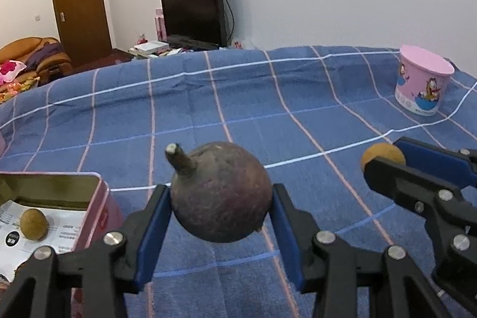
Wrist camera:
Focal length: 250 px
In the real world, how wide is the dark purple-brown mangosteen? About 45mm, judging by the image.
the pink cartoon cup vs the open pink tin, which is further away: The pink cartoon cup is further away.
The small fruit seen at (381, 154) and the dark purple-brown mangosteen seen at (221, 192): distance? My estimate is 87mm.
